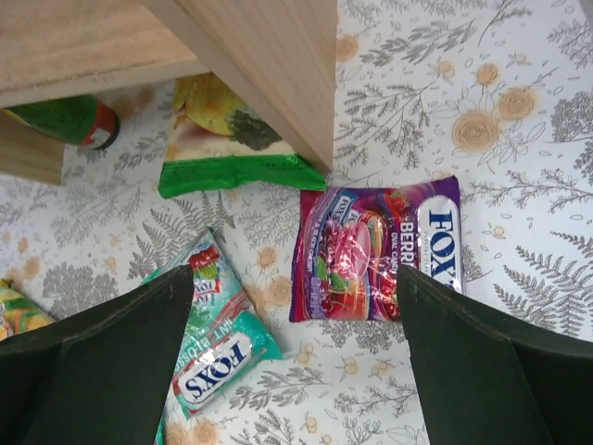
the spot at pixel <186, 63> z distance from camera: 181mm
the spot at pixel <347, 188> vs the spot at pixel <181, 48> depth delta: 164mm
measured distance the spot at pixel <181, 48> to the spot at pixel <484, 425>: 193mm
range to the spot at pixel <54, 268>: 480mm
the spot at pixel <253, 368> camera distance: 371mm
straight-line distance the spot at pixel <186, 63> to the spot at pixel <347, 188>: 198mm
point-to-point distance the spot at pixel <332, 400>–the spot at pixel <54, 268>: 398mm
the spot at pixel <332, 400> distance from lens: 342mm
